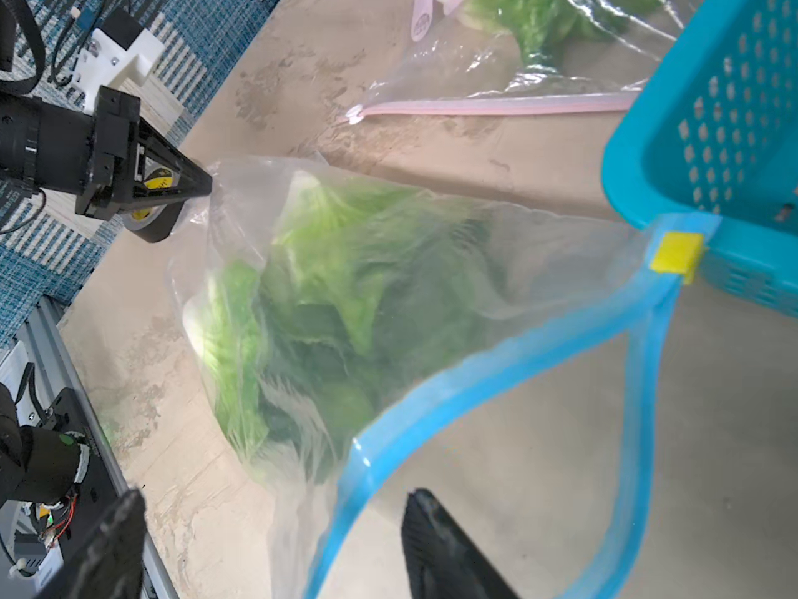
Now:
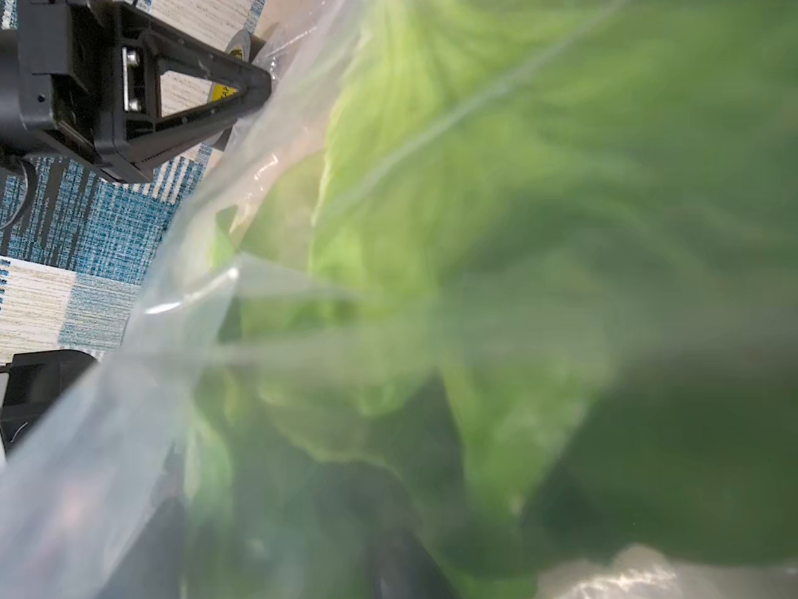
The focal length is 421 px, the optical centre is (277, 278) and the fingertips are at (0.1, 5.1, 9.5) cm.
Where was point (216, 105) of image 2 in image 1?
[181, 189]
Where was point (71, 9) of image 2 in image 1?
[129, 122]
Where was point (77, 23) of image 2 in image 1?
[129, 130]
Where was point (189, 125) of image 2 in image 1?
[166, 196]
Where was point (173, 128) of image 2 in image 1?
[157, 196]
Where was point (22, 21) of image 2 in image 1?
[98, 119]
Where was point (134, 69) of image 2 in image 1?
[140, 156]
